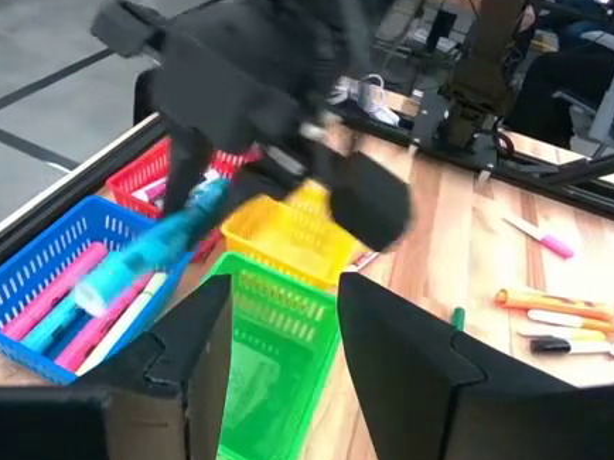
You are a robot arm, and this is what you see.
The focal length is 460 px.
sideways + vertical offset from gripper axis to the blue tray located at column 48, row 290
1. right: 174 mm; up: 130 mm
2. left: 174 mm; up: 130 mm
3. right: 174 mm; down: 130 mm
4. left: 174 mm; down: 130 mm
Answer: 4. left: 174 mm; down: 130 mm
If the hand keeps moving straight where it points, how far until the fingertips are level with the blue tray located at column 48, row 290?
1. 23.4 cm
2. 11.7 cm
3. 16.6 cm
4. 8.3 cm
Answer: 1. 23.4 cm
